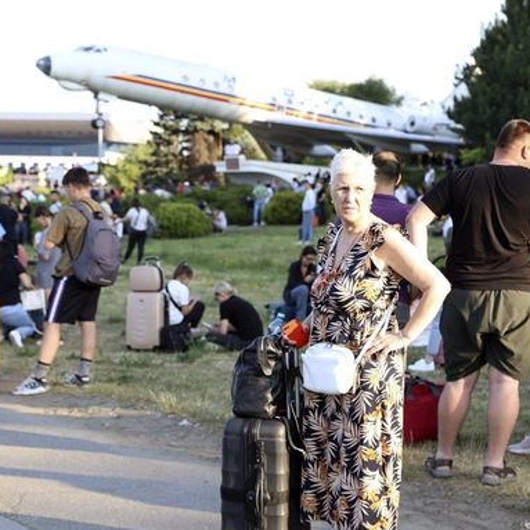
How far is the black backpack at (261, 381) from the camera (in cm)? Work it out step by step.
Opposite edges: (261, 336), (258, 418)
Physical size ≈ 36.9 cm
Apparent size = √((261 − 258)² + (418 − 336)²) = 82 px
Focal length ≈ 1150 px
Depth = focal length × physical size / apparent size = 1150 × 36.9 / 82 = 517.5 cm
